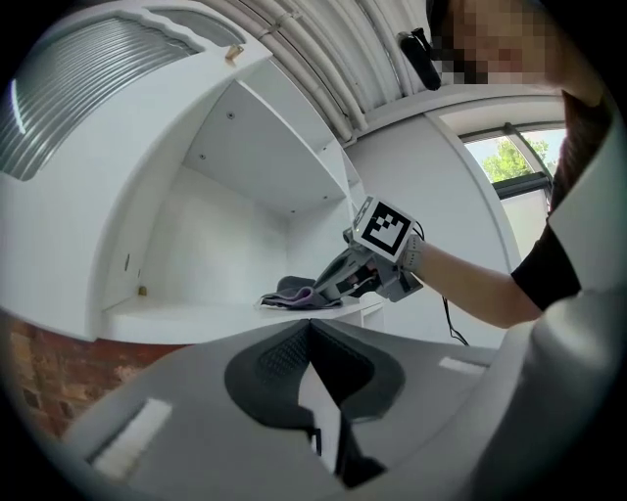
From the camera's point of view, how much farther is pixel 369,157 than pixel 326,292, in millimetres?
About 957mm.

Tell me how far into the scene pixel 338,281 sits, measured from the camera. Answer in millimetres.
About 210mm.

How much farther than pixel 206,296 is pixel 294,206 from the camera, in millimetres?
About 204mm.

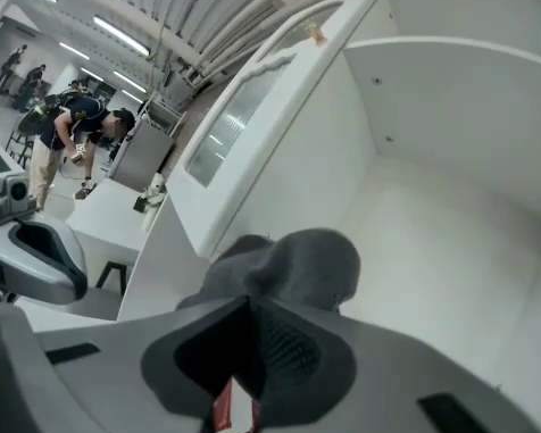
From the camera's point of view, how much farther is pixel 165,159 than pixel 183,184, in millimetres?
About 1789mm.

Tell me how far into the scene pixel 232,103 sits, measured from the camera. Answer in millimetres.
About 300mm.

